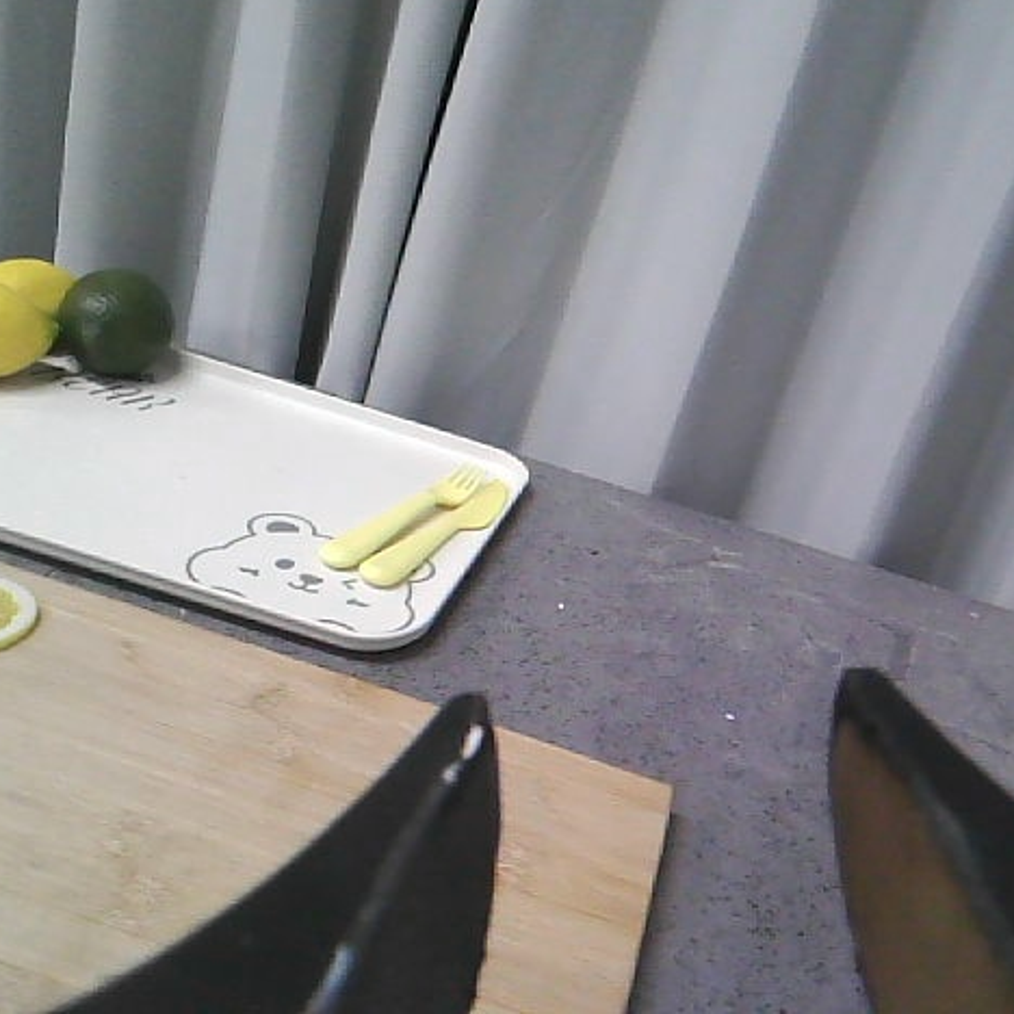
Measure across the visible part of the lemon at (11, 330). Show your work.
Real size ~ 4.9 cm
Edge pixels: (11, 291), (11, 373)
Size in pixels = 373 - 291 = 82 px
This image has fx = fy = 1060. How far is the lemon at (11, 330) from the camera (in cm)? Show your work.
Distance = focal length * real size / size in pixels = 1060 * 4.9 / 82 = 63.3 cm
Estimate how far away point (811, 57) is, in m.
0.670
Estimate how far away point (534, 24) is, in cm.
69.2
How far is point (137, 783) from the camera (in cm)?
38.0
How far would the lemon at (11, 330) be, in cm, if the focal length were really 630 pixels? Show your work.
Distance = focal length * real size / size in pixels = 630 * 4.9 / 82 = 37.6 cm
